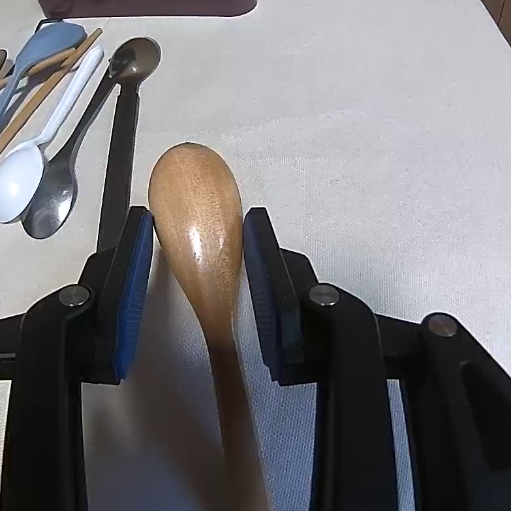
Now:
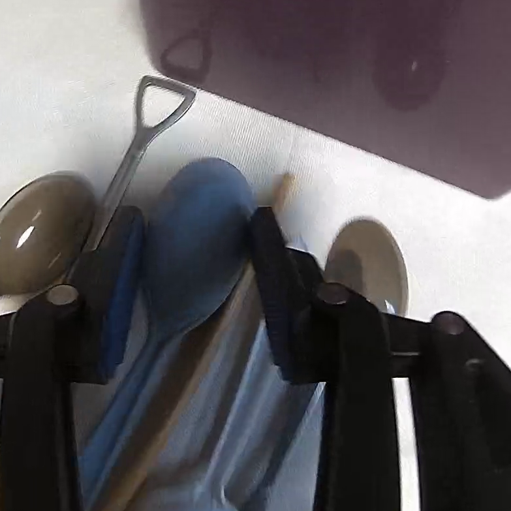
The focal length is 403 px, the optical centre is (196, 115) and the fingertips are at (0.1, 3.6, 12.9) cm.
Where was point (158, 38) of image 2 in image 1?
[47, 5]
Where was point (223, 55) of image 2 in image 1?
[79, 5]
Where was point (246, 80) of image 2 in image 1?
[88, 10]
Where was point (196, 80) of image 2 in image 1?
[65, 15]
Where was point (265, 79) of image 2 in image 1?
[96, 7]
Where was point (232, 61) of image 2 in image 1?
[82, 6]
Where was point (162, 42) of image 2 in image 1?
[49, 6]
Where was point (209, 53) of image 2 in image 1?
[72, 4]
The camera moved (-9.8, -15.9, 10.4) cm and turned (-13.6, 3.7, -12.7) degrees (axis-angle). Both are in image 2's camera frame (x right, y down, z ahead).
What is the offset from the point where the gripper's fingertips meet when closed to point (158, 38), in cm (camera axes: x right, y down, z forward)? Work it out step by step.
In image 1: (47, 5)
Lens distortion: too large to triangulate
Depth: about 15.8 cm
Right of the camera = (x - centre x) * depth / focal length = (158 - 196) * 15.8 / 403 = -1.5 cm
Down from the camera = (y - centre y) * depth / focal length = (38 - 115) * 15.8 / 403 = -3.0 cm
Offset = (right, down, depth) - fingertips = (-1.5, -3.0, 15.8) - (0.1, 3.6, 12.9) = (-1.6, -6.6, 2.9) cm
Between the fingers? no
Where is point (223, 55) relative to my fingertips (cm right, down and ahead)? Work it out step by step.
In image 1: (79, 5)
Lens distortion: too large to triangulate
Depth: about 14.9 cm
Right of the camera = (x - centre x) * depth / focal length = (223 - 196) * 14.9 / 403 = 1.0 cm
Down from the camera = (y - centre y) * depth / focal length = (55 - 115) * 14.9 / 403 = -2.2 cm
Offset = (right, down, depth) - fingertips = (1.0, -2.2, 14.9) - (0.1, 3.6, 12.9) = (0.9, -5.8, 2.0) cm
Between the fingers? no
